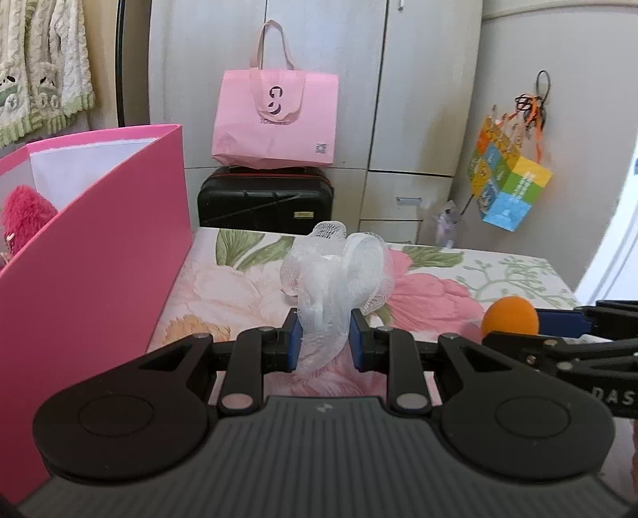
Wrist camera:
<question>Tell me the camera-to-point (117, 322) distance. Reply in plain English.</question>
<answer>Roughly 0.122m.</answer>
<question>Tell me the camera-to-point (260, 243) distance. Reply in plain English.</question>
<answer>Roughly 0.271m.</answer>
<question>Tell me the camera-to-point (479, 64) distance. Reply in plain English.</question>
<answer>Roughly 0.791m.</answer>
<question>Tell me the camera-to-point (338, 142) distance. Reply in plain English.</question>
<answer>Roughly 0.881m.</answer>
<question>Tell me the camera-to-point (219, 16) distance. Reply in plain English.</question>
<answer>Roughly 0.611m.</answer>
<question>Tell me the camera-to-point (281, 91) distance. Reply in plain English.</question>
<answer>Roughly 0.693m.</answer>
